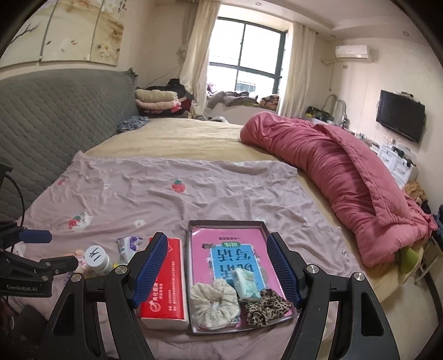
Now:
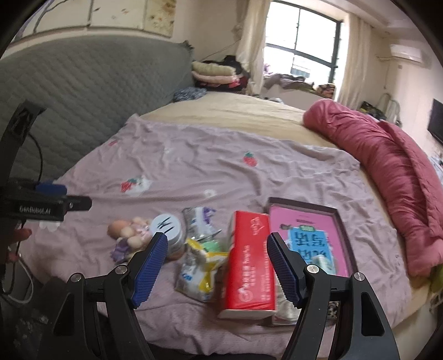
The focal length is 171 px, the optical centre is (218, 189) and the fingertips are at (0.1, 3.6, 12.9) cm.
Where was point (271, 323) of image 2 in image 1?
[194, 332]
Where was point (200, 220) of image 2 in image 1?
[127, 248]
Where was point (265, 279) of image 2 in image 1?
[171, 293]
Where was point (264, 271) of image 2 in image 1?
[171, 286]
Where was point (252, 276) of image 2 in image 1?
[160, 291]
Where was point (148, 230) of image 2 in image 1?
[87, 260]
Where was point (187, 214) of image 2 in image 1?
[119, 244]
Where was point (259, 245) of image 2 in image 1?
[168, 265]
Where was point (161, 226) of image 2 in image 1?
[92, 255]
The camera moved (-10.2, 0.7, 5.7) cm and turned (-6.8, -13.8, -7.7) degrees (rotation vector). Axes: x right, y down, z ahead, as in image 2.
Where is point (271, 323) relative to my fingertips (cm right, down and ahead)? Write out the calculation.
Same point in image 1: (194, 332)
Lens distortion: too large to triangulate
Estimated depth: about 19.8 cm
Right of the camera: about 8.3 cm
Down from the camera: about 21.1 cm
From the fingertips = (right, down, depth) - fingertips = (8.3, 21.1, 19.8) - (0.1, 3.6, 12.9) = (8.2, 17.5, 6.9) cm
Would closing now pinch that exact spot? no
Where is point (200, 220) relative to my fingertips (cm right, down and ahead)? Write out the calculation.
Same point in image 1: (127, 248)
Lens distortion: too large to triangulate
Estimated depth: about 34.6 cm
Right of the camera = (x - centre x) * depth / focal length = (200 - 218) * 34.6 / 171 = -3.6 cm
Down from the camera = (y - centre y) * depth / focal length = (220 - 189) * 34.6 / 171 = 6.3 cm
From the fingertips = (right, down, depth) - fingertips = (-3.6, 6.3, 34.6) - (0.1, 3.6, 12.9) = (-3.7, 2.7, 21.7) cm
Would closing now pinch that exact spot? no
